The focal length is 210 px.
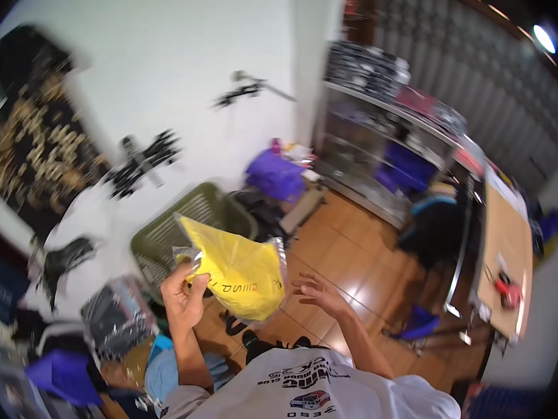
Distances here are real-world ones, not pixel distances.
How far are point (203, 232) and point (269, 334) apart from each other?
142.7 cm

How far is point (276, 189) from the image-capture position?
150.3cm

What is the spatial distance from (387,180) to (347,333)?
1.27 m

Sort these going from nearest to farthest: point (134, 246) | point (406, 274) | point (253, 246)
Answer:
point (253, 246)
point (134, 246)
point (406, 274)

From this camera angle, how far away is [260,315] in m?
0.48

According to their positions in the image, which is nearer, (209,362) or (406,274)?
(209,362)

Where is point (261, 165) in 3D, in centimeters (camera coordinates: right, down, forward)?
(-12.3, -31.2, 150.0)

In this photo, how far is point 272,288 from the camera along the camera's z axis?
0.46 m

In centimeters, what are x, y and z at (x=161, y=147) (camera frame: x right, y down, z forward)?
(-48.3, -25.9, 76.1)

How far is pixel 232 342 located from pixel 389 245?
1444mm

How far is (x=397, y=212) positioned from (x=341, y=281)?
0.77 metres

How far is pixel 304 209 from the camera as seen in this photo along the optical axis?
1604 mm

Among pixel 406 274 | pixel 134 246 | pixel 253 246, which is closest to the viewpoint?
pixel 253 246

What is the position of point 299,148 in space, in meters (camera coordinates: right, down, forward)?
(0.159, -0.463, 1.590)

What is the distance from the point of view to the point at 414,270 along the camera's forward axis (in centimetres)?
147.3

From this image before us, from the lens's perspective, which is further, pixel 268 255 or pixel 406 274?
pixel 406 274

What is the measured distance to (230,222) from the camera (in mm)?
1190

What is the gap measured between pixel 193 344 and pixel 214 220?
2.905 ft

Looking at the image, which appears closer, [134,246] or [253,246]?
[253,246]

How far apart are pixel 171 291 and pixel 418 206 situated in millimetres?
1522

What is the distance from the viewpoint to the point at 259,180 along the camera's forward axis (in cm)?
162.6

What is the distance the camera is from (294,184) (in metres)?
1.36

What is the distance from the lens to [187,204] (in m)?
1.10
